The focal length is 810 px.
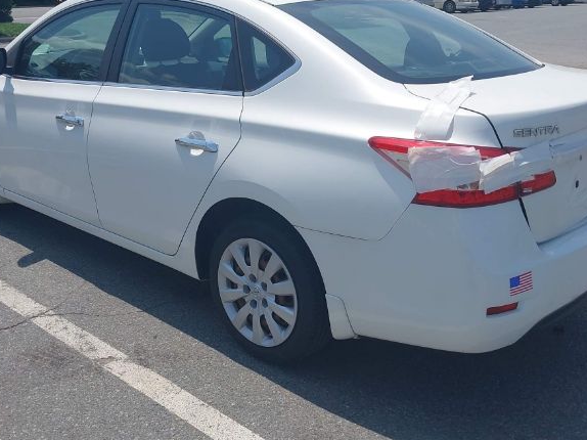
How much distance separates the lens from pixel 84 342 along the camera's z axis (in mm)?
4106

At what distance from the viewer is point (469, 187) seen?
307cm

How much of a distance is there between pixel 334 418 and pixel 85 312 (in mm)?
1676

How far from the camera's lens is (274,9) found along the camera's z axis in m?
3.94

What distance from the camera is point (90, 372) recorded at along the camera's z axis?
12.5ft

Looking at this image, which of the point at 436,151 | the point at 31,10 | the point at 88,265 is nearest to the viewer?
the point at 436,151

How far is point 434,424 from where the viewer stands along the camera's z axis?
344 cm

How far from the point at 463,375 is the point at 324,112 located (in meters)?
1.41

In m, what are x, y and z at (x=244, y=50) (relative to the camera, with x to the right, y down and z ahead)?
(-0.24, -0.82, 3.93)

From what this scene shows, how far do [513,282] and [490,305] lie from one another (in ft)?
0.43

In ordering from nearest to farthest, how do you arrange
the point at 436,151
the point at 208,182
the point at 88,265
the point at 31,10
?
the point at 436,151 → the point at 208,182 → the point at 88,265 → the point at 31,10

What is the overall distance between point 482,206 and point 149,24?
2.27m

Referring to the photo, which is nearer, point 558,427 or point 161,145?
point 558,427

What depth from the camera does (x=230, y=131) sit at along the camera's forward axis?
12.4ft

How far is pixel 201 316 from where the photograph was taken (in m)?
4.44

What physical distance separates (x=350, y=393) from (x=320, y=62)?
1489 millimetres

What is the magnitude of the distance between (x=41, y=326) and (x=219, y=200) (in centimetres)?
126

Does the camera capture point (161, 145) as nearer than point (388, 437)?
No

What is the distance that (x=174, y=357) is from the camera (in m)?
3.97

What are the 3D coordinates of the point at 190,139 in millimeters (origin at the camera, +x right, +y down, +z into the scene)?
(-500, -391, 3935)

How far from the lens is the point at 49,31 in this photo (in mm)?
5108

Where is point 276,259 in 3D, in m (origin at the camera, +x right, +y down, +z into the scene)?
(-0.08, 0.18, 3.64)

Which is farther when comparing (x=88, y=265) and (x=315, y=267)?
(x=88, y=265)
